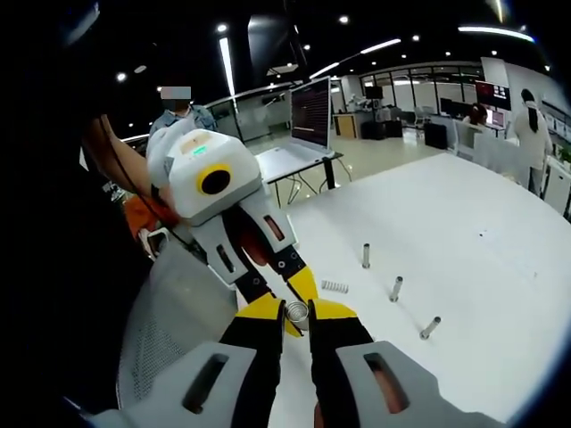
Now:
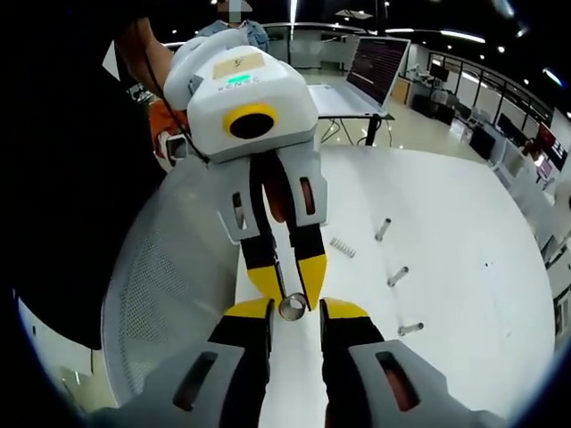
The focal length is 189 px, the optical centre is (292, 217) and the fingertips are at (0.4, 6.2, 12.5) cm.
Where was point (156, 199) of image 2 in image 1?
[149, 284]
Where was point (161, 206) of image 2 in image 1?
[154, 290]
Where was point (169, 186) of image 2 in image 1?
[159, 270]
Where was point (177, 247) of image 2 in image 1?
[179, 326]
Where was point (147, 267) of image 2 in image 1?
[154, 346]
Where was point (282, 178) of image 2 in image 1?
[251, 224]
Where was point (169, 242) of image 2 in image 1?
[169, 322]
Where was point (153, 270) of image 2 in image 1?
[161, 349]
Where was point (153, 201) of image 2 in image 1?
[146, 288]
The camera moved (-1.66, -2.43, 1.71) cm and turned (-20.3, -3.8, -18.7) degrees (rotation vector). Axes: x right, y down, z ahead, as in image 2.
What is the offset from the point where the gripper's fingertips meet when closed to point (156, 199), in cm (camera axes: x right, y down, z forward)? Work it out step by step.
In image 1: (149, 284)
Lens distortion: too large to triangulate
Estimated depth ≈ 22.5 cm
Right of the camera ≈ -20.0 cm
Down from the camera ≈ -2.7 cm
Offset = (right, down, depth) − fingertips = (-20.0, -2.7, 22.5) − (0.4, 6.2, 12.5) = (-20.4, -8.9, 10.0) cm
Between the fingers? no
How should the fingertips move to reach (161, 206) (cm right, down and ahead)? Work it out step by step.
In image 1: (154, 290)
Lens distortion: too large to triangulate
Estimated depth ≈ 23.2 cm
Right of the camera ≈ -19.5 cm
Down from the camera ≈ -1.7 cm
Offset = (right, down, depth) − fingertips = (-19.5, -1.7, 23.2) − (0.4, 6.2, 12.5) = (-19.9, -7.9, 10.7) cm
Between the fingers? no
